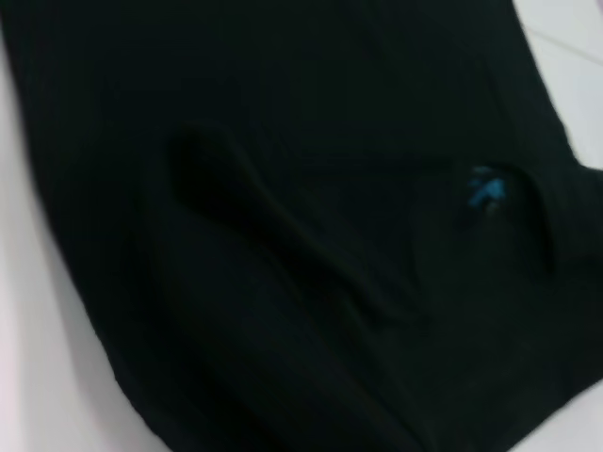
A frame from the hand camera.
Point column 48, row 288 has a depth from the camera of eight inches.
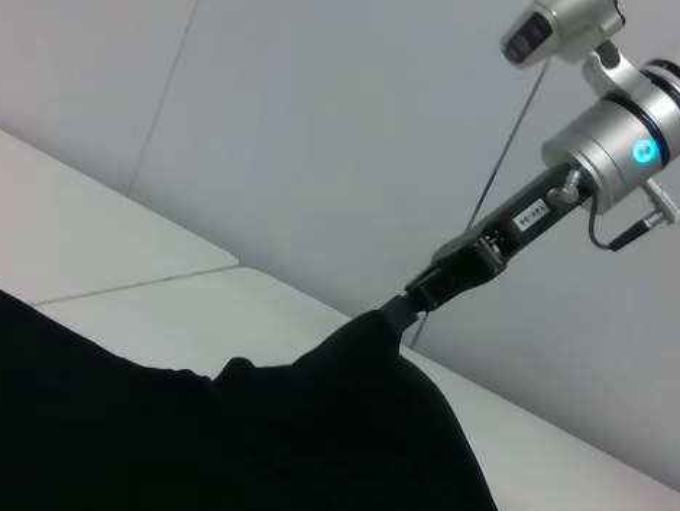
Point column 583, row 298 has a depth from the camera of thirty-three inches.
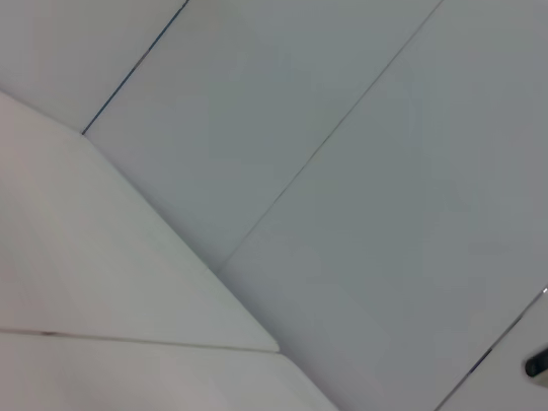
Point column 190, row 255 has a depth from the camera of thirty-seven inches.
